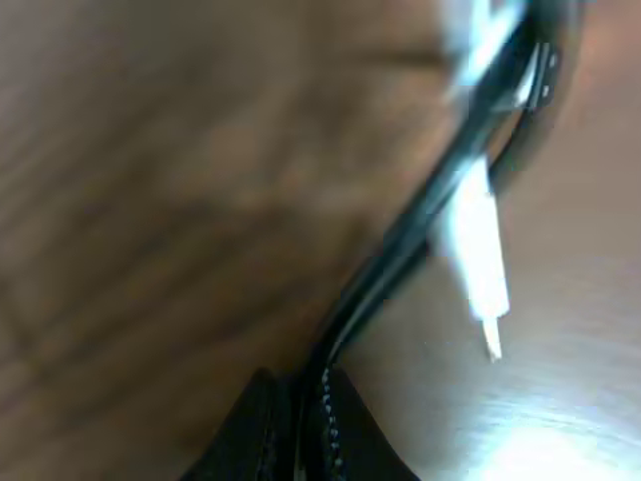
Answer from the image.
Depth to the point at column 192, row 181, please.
108 millimeters
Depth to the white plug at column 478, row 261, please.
101 millimeters
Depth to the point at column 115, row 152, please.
110 millimeters
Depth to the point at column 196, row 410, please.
103 millimeters
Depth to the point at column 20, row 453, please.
105 millimeters
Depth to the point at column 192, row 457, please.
102 millimeters
